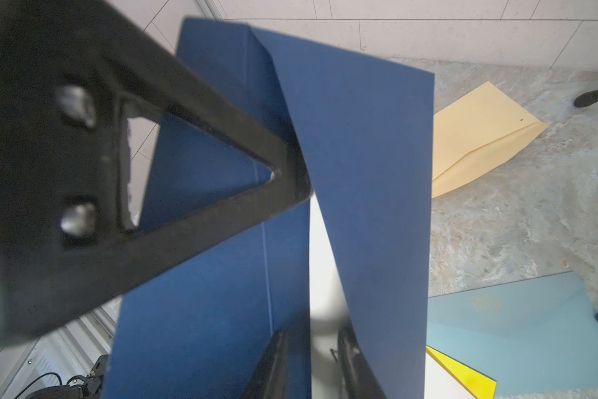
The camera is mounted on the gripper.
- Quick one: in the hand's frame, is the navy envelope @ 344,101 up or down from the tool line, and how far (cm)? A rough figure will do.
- up: 8 centimeters
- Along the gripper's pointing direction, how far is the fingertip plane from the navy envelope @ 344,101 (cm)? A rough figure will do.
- 4 centimeters
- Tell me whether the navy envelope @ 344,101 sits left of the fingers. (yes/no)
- no
